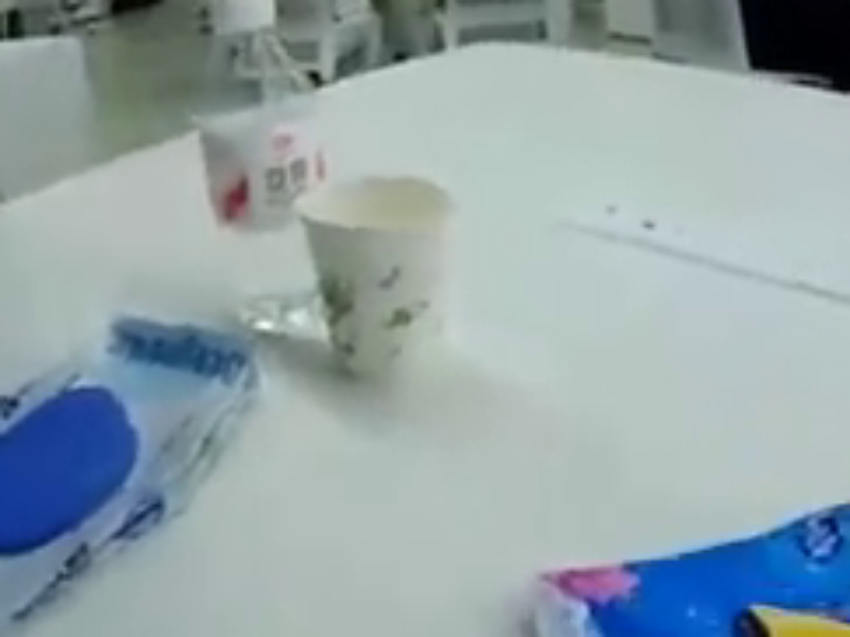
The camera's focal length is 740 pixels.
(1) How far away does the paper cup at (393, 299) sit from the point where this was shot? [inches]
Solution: 12 in
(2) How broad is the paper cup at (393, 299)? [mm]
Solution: 53 mm
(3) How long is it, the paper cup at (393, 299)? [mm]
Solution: 92 mm
